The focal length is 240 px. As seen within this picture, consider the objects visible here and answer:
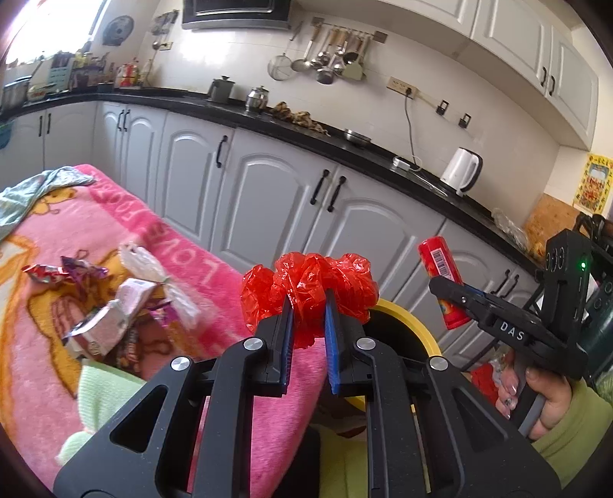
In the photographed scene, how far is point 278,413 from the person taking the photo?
0.19 metres

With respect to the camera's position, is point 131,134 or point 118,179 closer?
point 131,134

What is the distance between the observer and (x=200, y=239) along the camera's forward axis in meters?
1.02

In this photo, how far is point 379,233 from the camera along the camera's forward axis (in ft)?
2.50

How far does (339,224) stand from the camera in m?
0.79

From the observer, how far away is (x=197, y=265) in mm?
329

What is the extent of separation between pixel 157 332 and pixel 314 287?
8.32 inches

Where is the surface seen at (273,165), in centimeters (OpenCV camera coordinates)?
(-11.2, -26.7, 77.3)

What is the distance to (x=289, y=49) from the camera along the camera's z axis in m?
1.01

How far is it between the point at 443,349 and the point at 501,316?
100.7 cm

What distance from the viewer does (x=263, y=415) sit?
0.19m

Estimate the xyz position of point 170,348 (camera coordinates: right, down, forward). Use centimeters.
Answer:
(-14.7, 11.3, 20.7)

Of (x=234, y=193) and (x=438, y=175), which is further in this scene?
(x=438, y=175)

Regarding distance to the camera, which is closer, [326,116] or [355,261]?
[355,261]

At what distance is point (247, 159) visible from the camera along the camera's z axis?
0.79 meters

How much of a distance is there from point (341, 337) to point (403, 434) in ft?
0.15

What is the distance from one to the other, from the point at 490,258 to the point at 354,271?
0.82m

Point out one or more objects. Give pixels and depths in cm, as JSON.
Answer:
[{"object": "pink blanket", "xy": [184, 245], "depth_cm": 35.2}]
